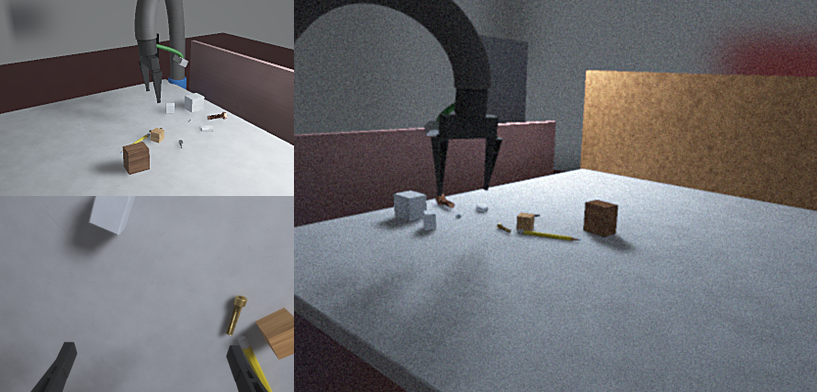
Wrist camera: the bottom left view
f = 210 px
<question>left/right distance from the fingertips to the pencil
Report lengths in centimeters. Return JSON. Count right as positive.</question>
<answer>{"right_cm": 12.7}</answer>
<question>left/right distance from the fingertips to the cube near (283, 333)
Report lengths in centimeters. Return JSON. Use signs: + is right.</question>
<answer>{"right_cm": 13.0}</answer>
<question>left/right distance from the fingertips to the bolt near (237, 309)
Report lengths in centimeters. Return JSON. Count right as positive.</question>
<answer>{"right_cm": 9.0}</answer>
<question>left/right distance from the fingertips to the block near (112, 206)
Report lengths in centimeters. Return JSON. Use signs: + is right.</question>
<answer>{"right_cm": -3.0}</answer>
